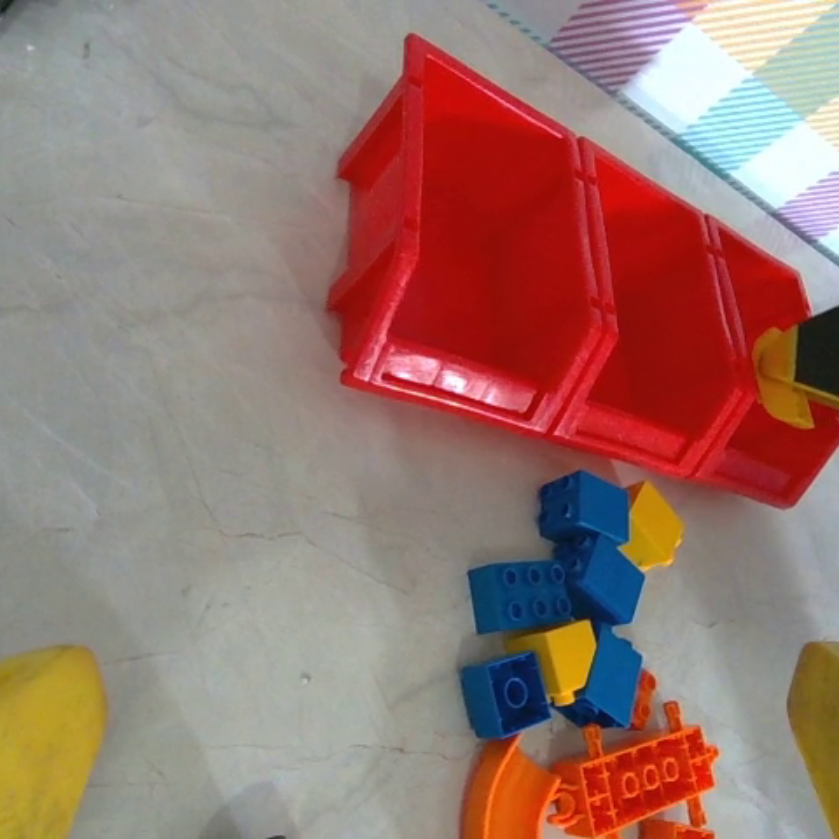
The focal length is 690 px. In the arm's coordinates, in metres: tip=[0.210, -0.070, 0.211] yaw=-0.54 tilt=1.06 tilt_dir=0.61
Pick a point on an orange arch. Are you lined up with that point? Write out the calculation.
Orange arch: at (502, 794)
Going straight down, the gripper lands at: (112, 733)
Offset right in the image ≈ 0.164 m
Offset up in the image ≈ -0.022 m
Image right, in the arm's axes = (cos(yaw), sin(yaw)) = (cos(-0.54), sin(-0.54)) = (0.858, -0.514)
Image up, in the arm's axes = (-sin(yaw), cos(yaw)) = (0.514, 0.858)
Move = offset right × image right + offset up × image up = 0.164 × (0.858, -0.514) + (-0.022) × (0.514, 0.858) = (0.129, -0.103) m
New position = tip + move = (0.210, -0.070) + (0.129, -0.103) = (0.339, -0.173) m
Distance to move = √(0.129² + (-0.103)²) = 0.165 m
Lined up (within 0.02 m)? 0.165 ≥ 0.02, so no
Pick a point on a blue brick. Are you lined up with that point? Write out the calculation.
Blue brick: at (523, 591)
Going straight down, the gripper lands at: (112, 733)
Offset right in the image ≈ 0.174 m
Offset up in the image ≈ 0.067 m
Image right, in the arm's axes = (cos(yaw), sin(yaw)) = (cos(-0.54), sin(-0.54)) = (0.858, -0.514)
Image up, in the arm's axes = (-sin(yaw), cos(yaw)) = (0.514, 0.858)
Move = offset right × image right + offset up × image up = 0.174 × (0.858, -0.514) + 0.067 × (0.514, 0.858) = (0.184, -0.032) m
New position = tip + move = (0.210, -0.070) + (0.184, -0.032) = (0.394, -0.102) m
Distance to move = √(0.184² + (-0.032)²) = 0.187 m
Lined up (within 0.02 m)? 0.187 ≥ 0.02, so no
